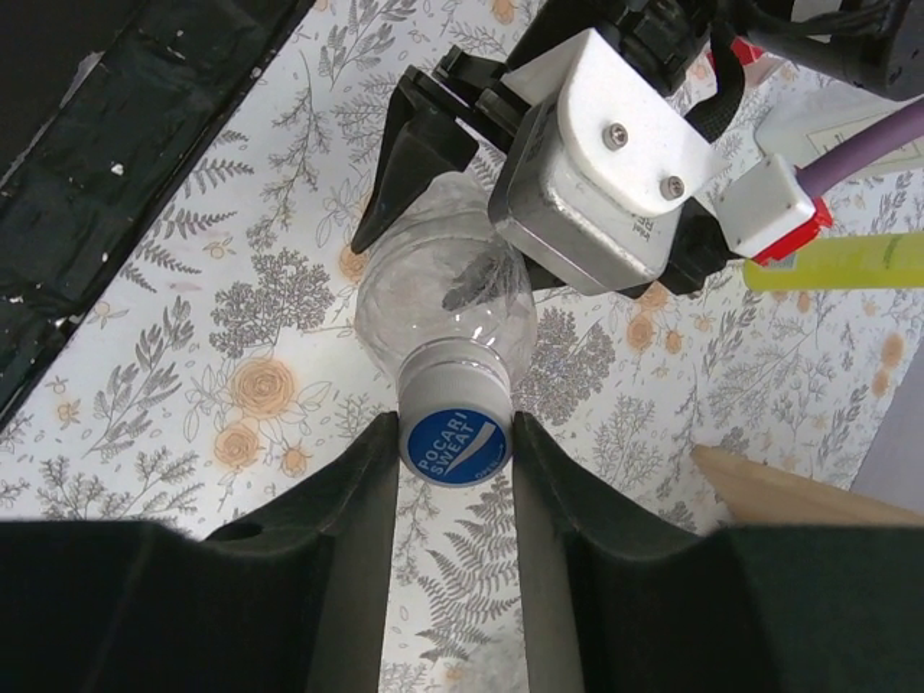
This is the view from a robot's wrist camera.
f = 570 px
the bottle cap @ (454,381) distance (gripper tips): 1.5cm
